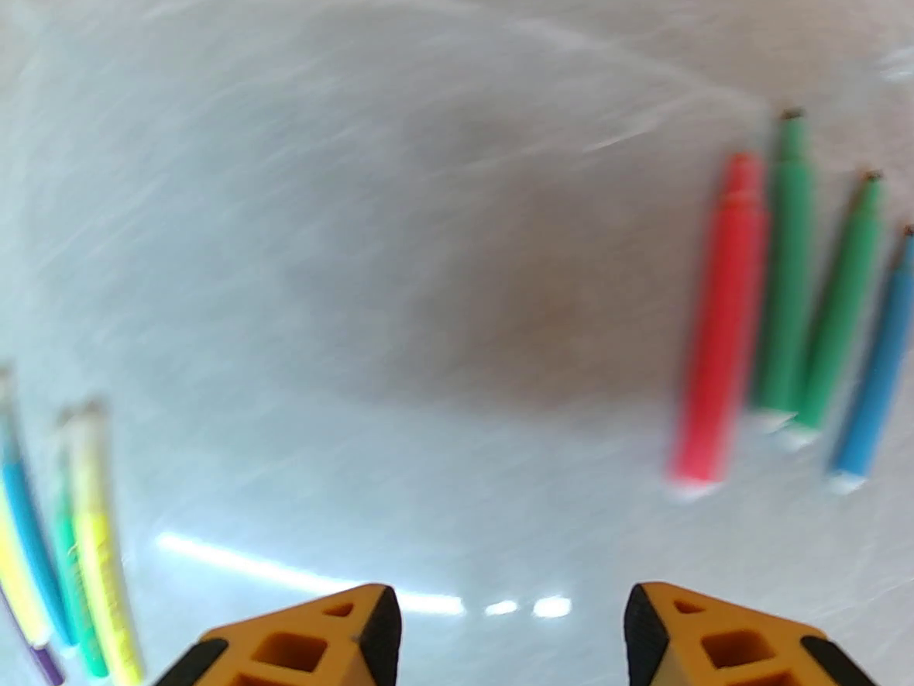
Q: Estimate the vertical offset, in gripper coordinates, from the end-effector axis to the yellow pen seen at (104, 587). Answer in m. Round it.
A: 0.07m down.
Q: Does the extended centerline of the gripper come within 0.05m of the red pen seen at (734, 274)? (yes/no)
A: No.
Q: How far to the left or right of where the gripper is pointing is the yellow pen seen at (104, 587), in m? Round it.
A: 0.17m to the left.
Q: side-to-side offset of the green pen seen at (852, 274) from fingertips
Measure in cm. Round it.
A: 13cm to the right.
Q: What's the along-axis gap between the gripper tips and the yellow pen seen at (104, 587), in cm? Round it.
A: About 2cm.
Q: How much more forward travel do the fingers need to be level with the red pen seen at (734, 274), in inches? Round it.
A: About 4in.
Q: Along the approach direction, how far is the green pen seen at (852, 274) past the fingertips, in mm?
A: About 100mm.
